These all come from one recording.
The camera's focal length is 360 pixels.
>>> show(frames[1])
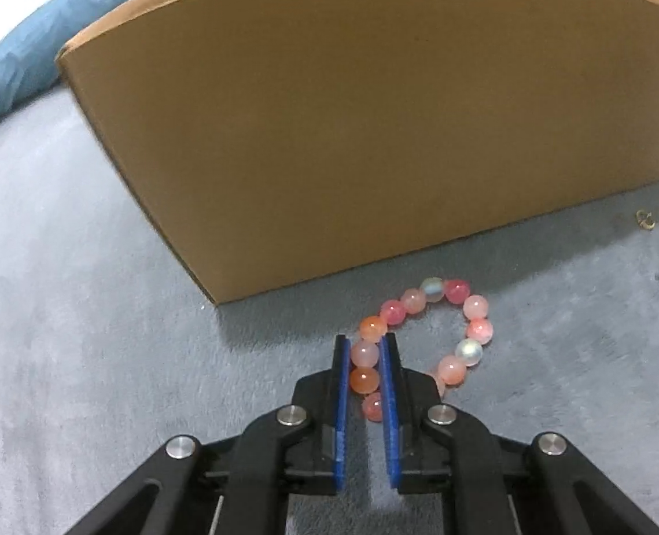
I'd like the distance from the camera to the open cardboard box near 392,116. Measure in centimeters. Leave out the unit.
8.7

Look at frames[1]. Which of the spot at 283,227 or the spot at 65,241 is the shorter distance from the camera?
spot at 283,227

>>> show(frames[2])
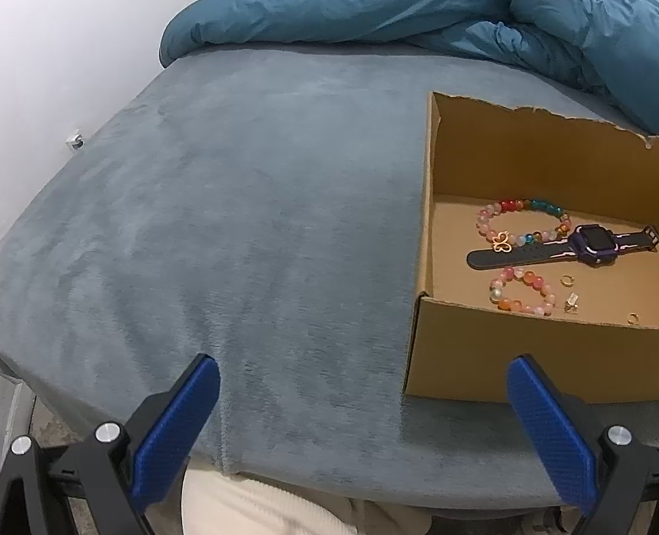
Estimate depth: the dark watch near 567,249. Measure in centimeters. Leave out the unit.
27.1

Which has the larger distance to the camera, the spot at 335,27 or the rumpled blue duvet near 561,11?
spot at 335,27

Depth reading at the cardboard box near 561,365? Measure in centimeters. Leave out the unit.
14.9

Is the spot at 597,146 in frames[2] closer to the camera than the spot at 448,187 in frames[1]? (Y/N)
N

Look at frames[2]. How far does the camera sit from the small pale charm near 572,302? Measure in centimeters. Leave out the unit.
24.1

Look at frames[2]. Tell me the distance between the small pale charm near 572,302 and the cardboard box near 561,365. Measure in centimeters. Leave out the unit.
12.5

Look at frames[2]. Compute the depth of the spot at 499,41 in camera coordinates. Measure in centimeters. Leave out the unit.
54.4

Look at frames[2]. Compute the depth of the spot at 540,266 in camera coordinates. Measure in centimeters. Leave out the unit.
27.2

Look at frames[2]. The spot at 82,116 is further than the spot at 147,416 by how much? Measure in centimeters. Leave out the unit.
105.2

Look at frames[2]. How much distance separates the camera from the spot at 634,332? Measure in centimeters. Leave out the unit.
11.3

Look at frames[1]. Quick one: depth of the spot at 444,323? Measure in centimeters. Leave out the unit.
12.3

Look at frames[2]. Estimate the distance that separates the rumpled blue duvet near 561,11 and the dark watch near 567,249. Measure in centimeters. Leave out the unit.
46.1

